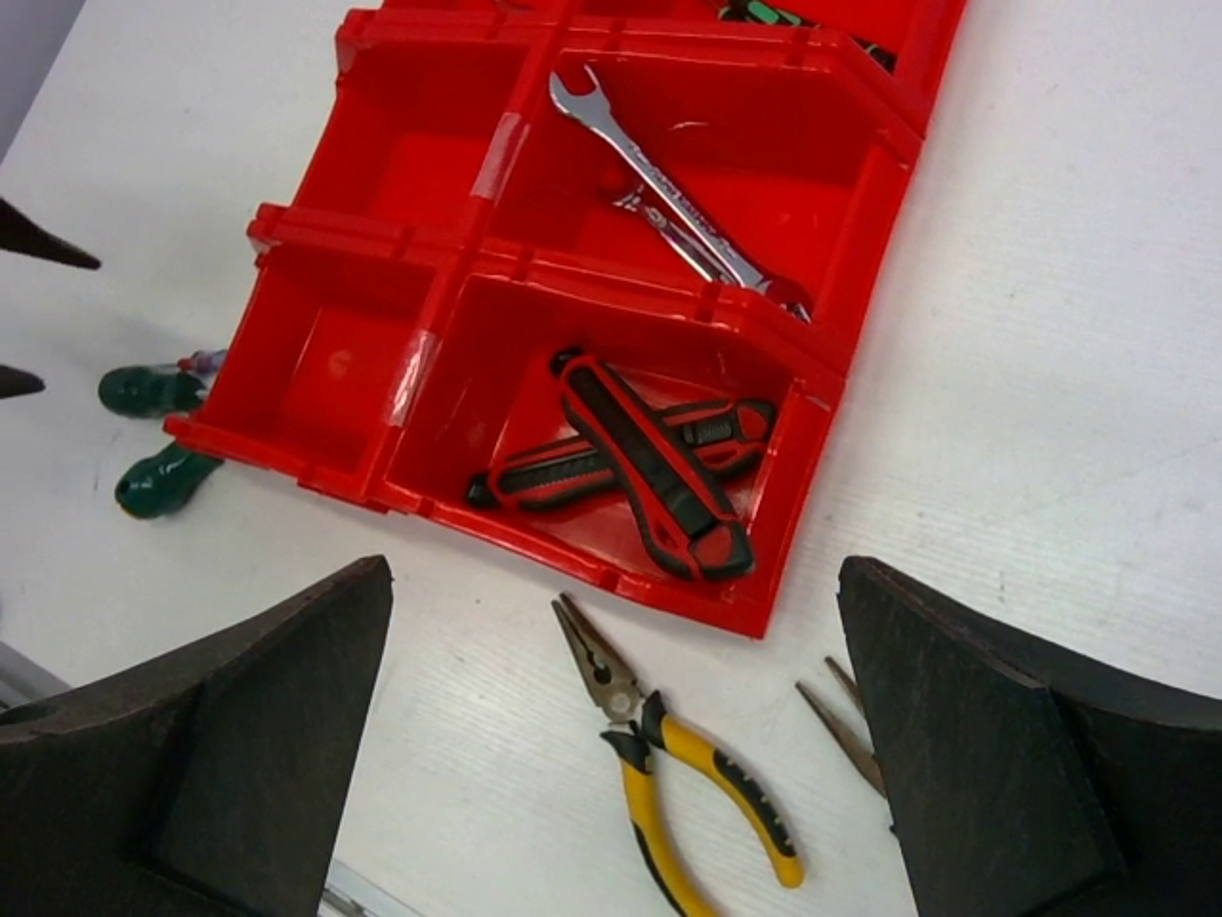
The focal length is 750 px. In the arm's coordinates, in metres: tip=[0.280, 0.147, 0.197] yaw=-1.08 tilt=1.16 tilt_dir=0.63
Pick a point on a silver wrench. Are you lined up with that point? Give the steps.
Silver wrench: pixel (587, 109)
Where the gripper would land if lowered vertically: (749, 639)
Offset right in the image ≈ -0.054 m
Offset up in the image ≈ 0.243 m
Image right, in the arm's axes = (cos(yaw), sin(yaw)) = (cos(-1.08), sin(-1.08)) = (0.471, -0.882)
Image up, in the arm's axes = (-sin(yaw), cos(yaw)) = (0.882, 0.471)
Move = offset right × image right + offset up × image up = -0.054 × (0.471, -0.882) + 0.243 × (0.882, 0.471) = (0.189, 0.162) m
Goal = tip + move = (0.280, 0.147) + (0.189, 0.162) = (0.469, 0.309) m
Distance to move = √(0.189² + 0.162²) = 0.249 m
Lined up (within 0.02 m)? 0.249 ≥ 0.02, so no
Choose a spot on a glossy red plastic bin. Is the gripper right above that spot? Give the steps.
Glossy red plastic bin: pixel (447, 249)
Where the gripper would land if lowered vertically: (749, 639)
Offset right in the image ≈ -0.117 m
Offset up in the image ≈ 0.173 m
Image right, in the arm's axes = (cos(yaw), sin(yaw)) = (cos(-1.08), sin(-1.08)) = (0.471, -0.882)
Image up, in the arm's axes = (-sin(yaw), cos(yaw)) = (0.882, 0.471)
Move = offset right × image right + offset up × image up = -0.117 × (0.471, -0.882) + 0.173 × (0.882, 0.471) = (0.097, 0.185) m
Goal = tip + move = (0.280, 0.147) + (0.097, 0.185) = (0.377, 0.332) m
Distance to move = √(0.097² + 0.185²) = 0.209 m
Lined up (within 0.02 m)? 0.209 ≥ 0.02, so no
